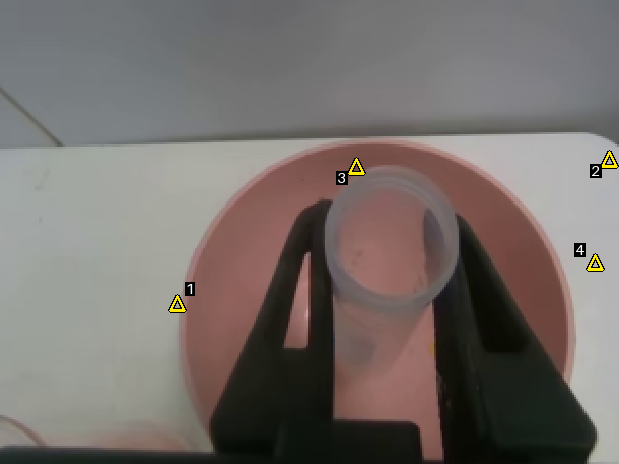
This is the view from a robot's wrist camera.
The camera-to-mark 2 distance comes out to twenty-five centimetres.
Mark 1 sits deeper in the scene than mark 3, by four centimetres.
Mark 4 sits twenty-two centimetres from the camera.
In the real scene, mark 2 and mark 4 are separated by eight centimetres, point to point.
